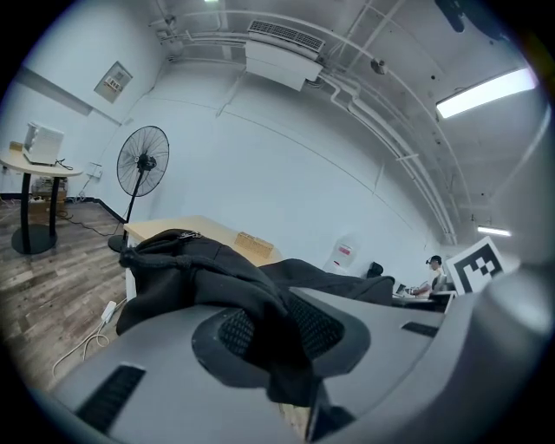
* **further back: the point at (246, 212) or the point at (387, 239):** The point at (387, 239)
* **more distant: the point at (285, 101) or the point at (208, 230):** The point at (285, 101)
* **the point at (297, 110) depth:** 1.6m
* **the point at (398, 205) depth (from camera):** 2.0m
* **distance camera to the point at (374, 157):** 1.8m
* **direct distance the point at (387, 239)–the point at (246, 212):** 2.5m
